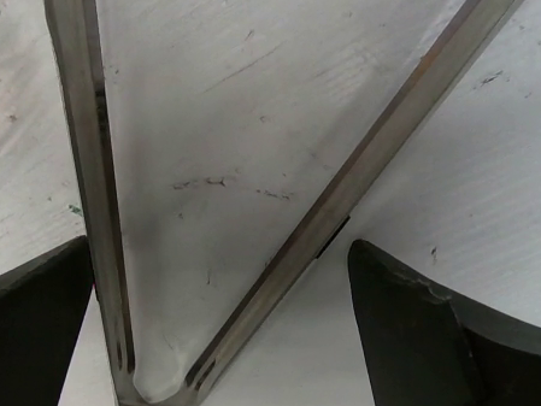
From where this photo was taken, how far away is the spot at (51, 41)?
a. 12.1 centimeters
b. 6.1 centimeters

a

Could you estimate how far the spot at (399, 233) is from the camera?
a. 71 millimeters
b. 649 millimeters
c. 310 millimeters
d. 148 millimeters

d

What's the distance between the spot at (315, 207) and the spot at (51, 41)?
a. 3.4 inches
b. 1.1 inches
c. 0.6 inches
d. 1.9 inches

a

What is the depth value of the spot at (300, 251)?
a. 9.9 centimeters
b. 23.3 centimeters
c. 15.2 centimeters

c

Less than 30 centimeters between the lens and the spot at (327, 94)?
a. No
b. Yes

b

